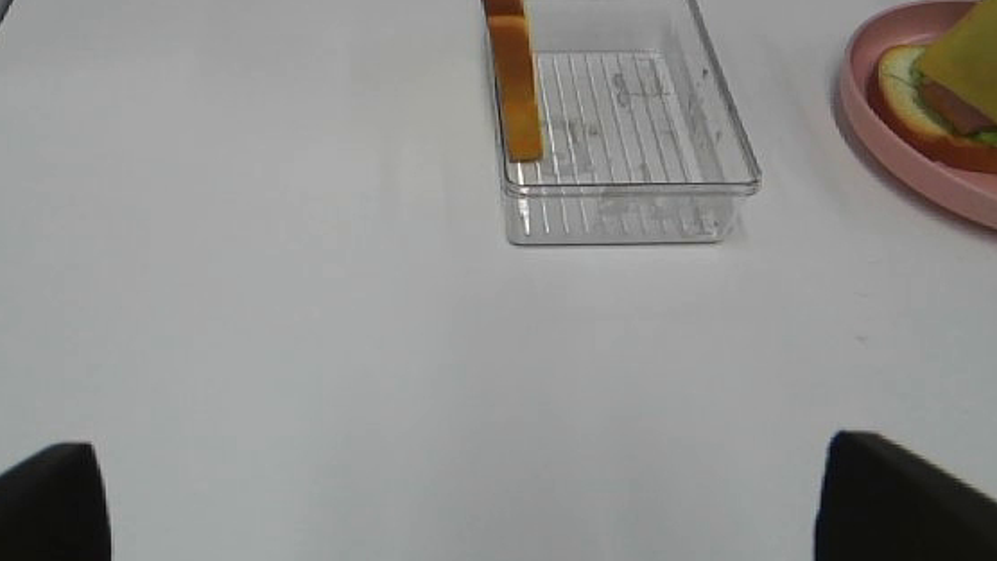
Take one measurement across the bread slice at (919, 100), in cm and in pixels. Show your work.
Actual span ≈ 9.8 cm
Edges: (879, 60), (994, 173)
Apparent span = √((994 − 879)² + (173 − 60)²) = 161 px
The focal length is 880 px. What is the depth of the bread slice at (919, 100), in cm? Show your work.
Distance = focal length × actual span / apparent span = 880 × 9.8 / 161 = 53.6 cm
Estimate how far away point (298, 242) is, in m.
0.479
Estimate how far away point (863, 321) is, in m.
0.457
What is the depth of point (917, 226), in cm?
50.2
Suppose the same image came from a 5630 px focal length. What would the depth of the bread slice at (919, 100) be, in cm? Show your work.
Distance = focal length × actual span / apparent span = 5630 × 9.8 / 161 = 342.7 cm
